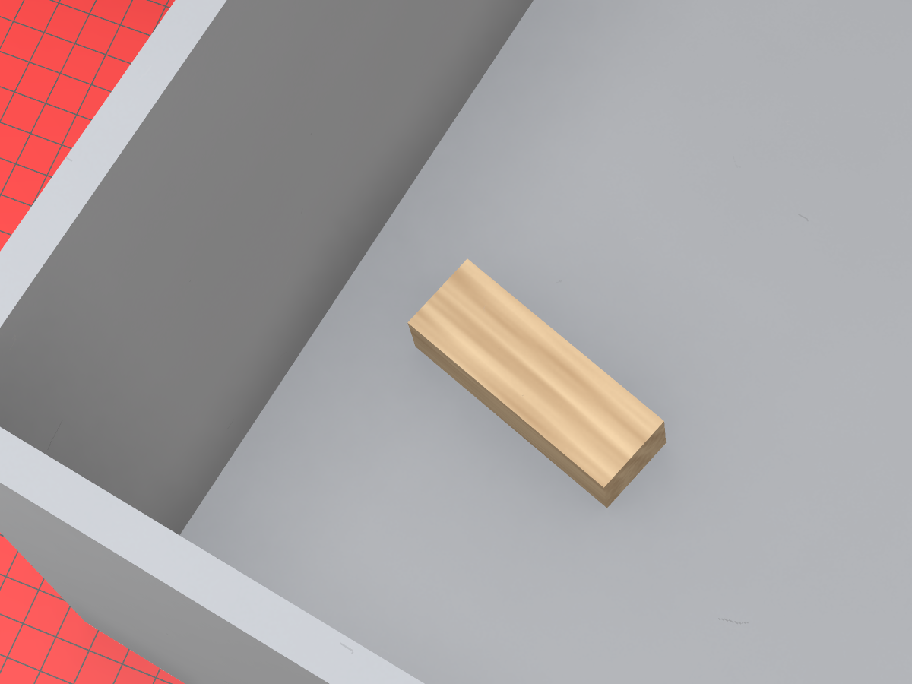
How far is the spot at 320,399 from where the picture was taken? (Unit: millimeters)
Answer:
approx. 693mm
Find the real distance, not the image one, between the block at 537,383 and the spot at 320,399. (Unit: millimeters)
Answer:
approx. 57mm
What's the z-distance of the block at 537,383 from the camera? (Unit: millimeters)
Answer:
approx. 671mm
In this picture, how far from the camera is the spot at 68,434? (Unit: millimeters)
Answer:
approx. 586mm
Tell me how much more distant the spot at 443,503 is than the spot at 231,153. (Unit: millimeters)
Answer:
approx. 95mm
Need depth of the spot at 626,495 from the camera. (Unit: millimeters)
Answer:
approx. 679mm
